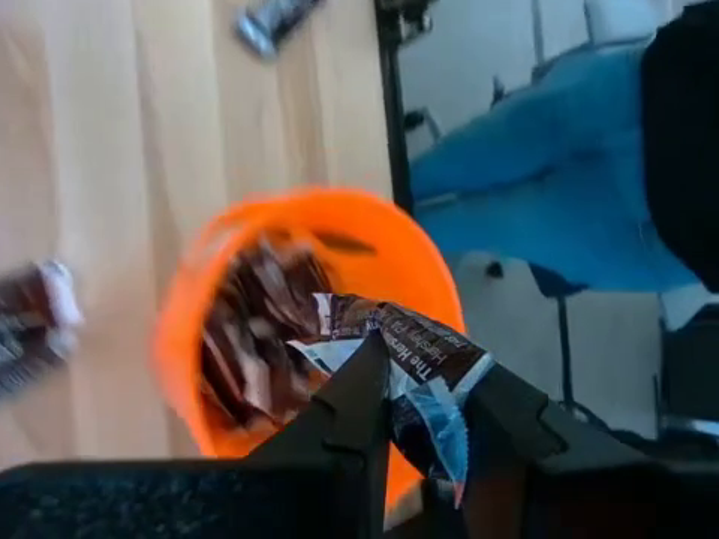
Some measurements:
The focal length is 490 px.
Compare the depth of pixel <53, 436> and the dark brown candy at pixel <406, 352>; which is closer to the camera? dark brown candy at pixel <406, 352>
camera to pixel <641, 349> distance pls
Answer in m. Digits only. 2.581
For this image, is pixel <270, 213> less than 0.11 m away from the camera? Nope.
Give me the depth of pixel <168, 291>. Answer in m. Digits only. 0.278
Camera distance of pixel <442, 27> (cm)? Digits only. 177.3
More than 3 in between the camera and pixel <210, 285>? Yep.
